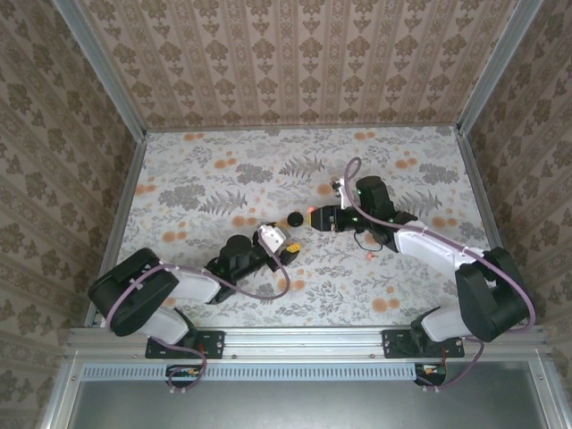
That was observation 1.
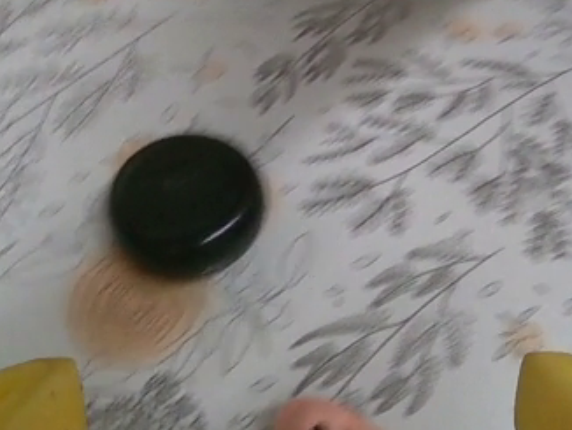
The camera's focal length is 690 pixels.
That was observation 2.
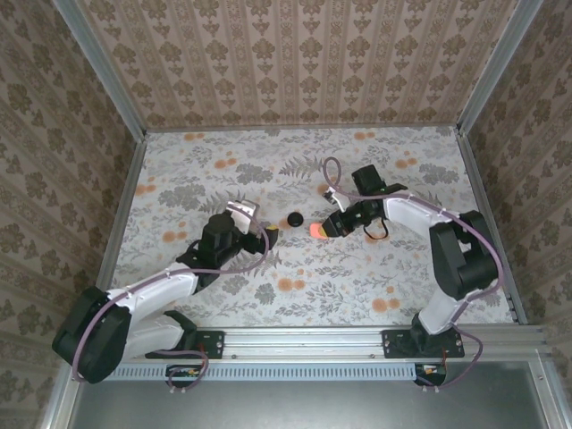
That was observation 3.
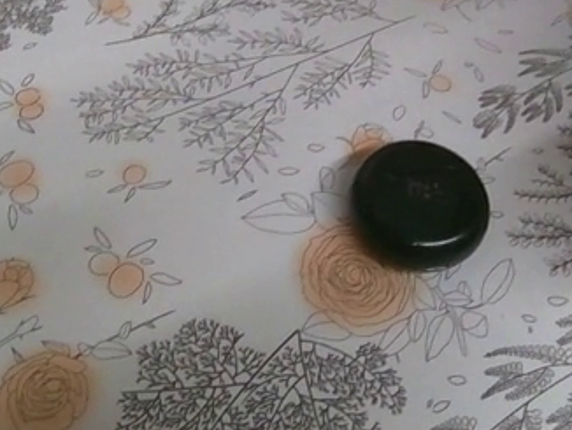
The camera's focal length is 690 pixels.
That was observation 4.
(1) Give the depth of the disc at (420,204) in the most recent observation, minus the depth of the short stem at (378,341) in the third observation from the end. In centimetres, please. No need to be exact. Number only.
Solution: 4
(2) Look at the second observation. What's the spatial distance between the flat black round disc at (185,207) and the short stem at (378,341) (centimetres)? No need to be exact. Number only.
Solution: 7
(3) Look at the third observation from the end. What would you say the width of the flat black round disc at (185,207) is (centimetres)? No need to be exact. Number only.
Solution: 5
